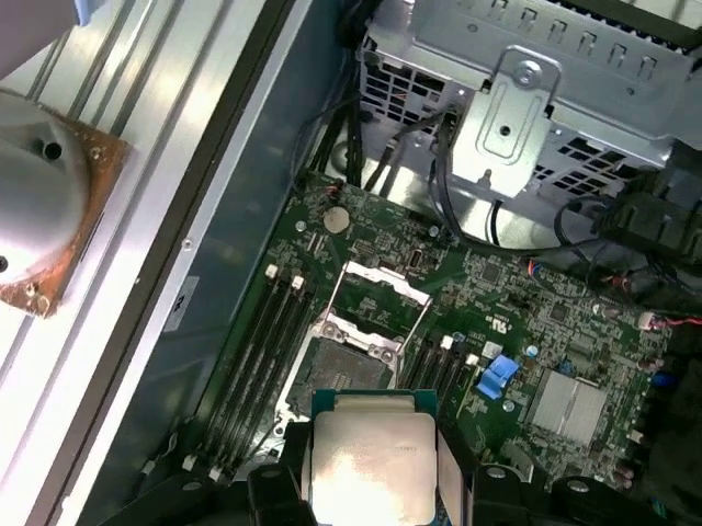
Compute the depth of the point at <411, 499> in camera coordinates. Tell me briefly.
Around 14.8 cm.
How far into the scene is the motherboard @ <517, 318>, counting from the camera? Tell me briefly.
It's 32.4 cm away.
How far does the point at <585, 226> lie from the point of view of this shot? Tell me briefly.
The depth is 34.5 cm.
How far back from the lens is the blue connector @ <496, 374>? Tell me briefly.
That's 31.7 cm.
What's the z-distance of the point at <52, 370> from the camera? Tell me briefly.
The point at <52, 370> sits about 34.5 cm away.
